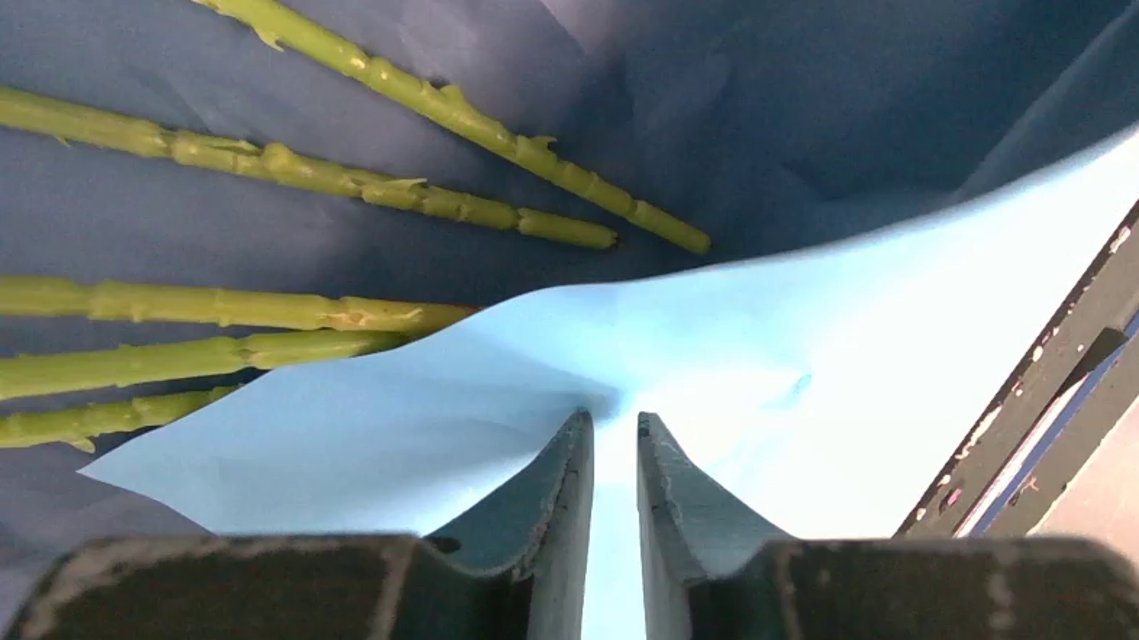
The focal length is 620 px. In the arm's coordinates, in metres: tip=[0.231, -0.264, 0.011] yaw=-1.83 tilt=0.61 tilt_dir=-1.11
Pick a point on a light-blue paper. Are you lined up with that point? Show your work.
Light-blue paper: pixel (812, 122)
Spot straight below the gripper: (610, 423)
Gap right in the image ≈ 0.060 m
Gap up in the image ≈ 0.063 m
Image right, in the arm's axes = (cos(yaw), sin(yaw)) = (cos(-1.83), sin(-1.83)) = (-0.256, -0.967)
Image up, in the arm's axes = (-sin(yaw), cos(yaw)) = (0.967, -0.256)
Move = gap right × image right + gap up × image up = 0.060 × (-0.256, -0.967) + 0.063 × (0.967, -0.256) = (0.046, -0.074) m
New position = tip + move = (0.231, -0.264) + (0.046, -0.074) = (0.277, -0.338) m
Length of the move = √(0.046² + (-0.074)²) = 0.087 m
Lined up (within 0.02 m)? 0.087 ≥ 0.02, so no
